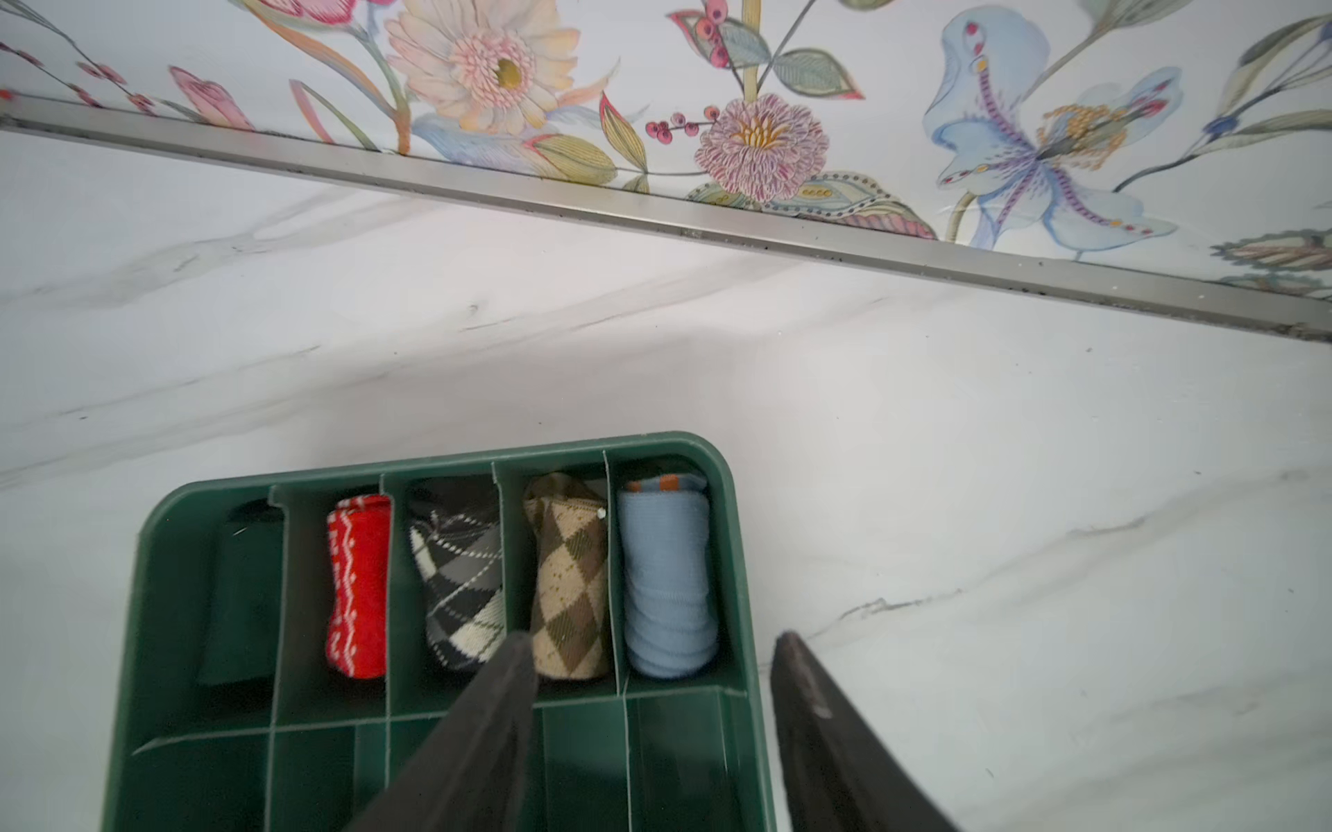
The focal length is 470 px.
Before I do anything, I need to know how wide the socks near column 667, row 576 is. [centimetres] 4.5 centimetres
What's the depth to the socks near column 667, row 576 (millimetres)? 240 millimetres
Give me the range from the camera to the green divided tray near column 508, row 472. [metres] 0.252 metres
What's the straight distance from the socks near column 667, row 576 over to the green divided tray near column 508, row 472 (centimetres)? 9.8 centimetres
